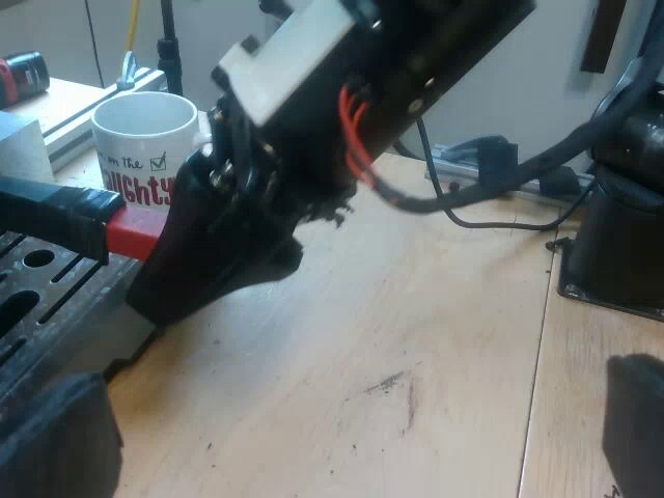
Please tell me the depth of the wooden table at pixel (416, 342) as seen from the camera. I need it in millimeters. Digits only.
449
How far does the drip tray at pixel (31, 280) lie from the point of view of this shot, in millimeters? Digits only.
391
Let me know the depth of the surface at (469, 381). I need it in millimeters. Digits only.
423
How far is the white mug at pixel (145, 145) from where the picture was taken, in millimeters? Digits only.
472
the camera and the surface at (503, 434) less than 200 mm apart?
No.
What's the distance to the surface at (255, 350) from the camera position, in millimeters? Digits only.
434
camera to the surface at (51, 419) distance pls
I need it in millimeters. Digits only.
97
